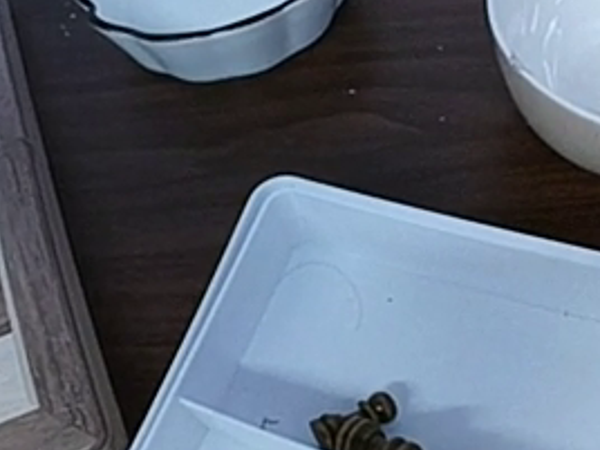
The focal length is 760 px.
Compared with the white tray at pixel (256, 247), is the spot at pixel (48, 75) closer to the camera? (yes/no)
no

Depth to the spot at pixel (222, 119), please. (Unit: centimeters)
33.1

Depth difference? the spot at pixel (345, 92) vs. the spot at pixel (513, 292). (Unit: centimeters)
7.1

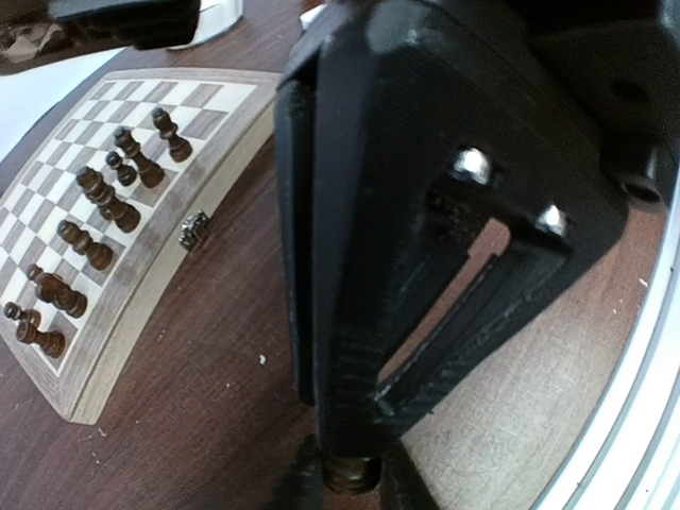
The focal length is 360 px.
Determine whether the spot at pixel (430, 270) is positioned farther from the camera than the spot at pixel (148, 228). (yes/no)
no

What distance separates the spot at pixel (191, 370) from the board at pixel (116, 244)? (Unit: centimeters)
9.7

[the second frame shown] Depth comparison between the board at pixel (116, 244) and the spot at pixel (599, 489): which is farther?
board at pixel (116, 244)

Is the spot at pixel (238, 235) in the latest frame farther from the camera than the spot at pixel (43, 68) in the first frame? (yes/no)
no

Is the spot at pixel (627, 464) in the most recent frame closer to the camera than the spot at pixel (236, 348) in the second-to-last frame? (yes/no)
yes

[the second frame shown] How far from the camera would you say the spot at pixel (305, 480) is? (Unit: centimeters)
7.6

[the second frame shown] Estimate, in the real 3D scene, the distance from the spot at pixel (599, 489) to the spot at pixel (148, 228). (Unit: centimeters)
29.4

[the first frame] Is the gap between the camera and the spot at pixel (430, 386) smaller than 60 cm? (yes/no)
yes

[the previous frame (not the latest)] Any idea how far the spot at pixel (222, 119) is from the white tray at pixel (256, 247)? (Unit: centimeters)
9.4

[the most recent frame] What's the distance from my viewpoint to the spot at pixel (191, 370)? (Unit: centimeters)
18.1

